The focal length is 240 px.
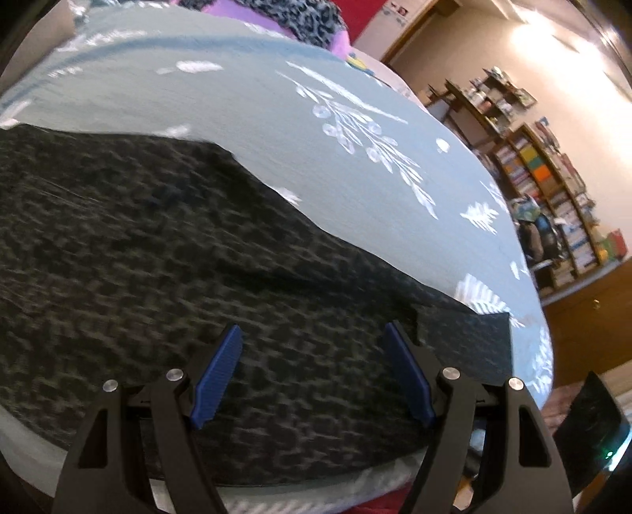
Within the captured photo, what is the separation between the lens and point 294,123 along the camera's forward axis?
0.288m

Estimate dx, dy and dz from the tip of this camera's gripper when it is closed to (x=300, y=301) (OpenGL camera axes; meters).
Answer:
(-0.008, 0.005, -0.043)

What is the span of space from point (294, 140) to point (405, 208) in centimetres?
18.2

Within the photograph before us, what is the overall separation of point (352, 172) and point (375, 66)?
210.9 centimetres

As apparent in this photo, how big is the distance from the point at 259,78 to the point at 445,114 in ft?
11.888

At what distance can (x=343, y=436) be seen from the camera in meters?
0.136

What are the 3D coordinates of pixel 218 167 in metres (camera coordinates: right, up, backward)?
(-0.075, 0.075, -0.174)

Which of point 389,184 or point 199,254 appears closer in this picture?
point 199,254

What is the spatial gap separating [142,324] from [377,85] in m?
0.690

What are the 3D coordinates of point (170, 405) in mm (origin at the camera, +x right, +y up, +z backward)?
(-44, -44, -55)

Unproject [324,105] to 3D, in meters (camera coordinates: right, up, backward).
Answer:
(0.020, 0.268, -0.358)

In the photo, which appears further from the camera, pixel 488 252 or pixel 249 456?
pixel 488 252

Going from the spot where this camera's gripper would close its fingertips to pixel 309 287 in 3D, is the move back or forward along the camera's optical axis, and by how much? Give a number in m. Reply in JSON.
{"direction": "forward", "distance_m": 0.051}

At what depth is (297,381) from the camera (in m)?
0.144

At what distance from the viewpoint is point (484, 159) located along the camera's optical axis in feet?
6.492

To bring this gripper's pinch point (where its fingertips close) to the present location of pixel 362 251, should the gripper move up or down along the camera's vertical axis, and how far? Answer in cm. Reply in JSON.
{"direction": "up", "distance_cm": 4.4}

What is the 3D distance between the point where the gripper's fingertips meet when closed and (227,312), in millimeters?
54

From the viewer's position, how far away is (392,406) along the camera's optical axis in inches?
6.43

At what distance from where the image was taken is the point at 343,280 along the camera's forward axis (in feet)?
0.647

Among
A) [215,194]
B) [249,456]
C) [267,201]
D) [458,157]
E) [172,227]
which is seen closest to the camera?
[249,456]

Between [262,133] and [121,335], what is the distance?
243 mm

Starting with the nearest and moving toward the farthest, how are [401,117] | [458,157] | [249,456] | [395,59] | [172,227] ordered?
[249,456], [172,227], [401,117], [458,157], [395,59]

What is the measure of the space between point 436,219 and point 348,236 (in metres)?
0.219

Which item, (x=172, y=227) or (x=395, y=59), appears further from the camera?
(x=395, y=59)

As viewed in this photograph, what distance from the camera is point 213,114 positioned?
0.220 metres

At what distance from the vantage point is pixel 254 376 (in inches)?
5.20

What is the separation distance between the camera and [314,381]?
0.148 m
